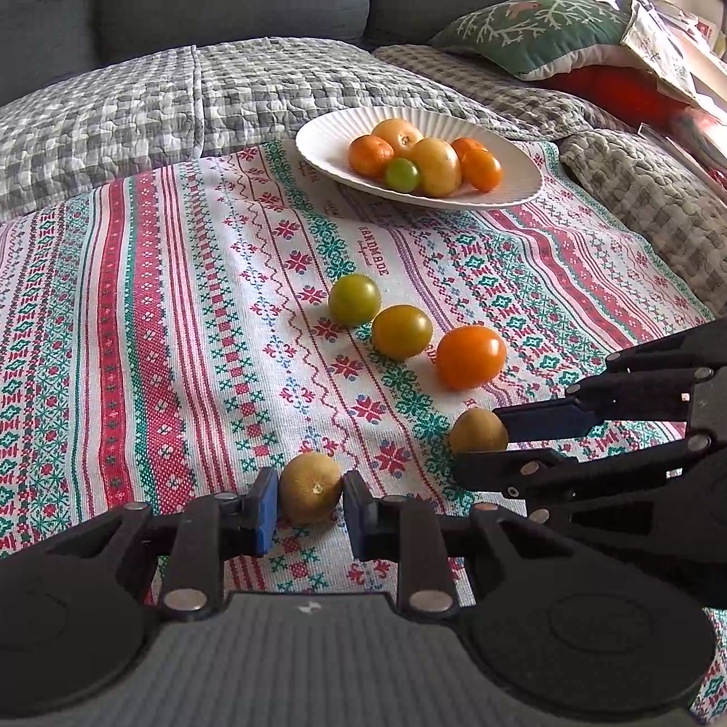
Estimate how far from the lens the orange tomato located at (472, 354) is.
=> Approximately 8 in.
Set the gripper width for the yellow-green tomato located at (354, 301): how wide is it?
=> Roughly 1 in.
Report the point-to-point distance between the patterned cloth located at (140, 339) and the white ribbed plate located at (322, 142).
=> Just about 9 in.
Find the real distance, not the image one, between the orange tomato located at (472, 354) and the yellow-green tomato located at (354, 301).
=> ~3 in
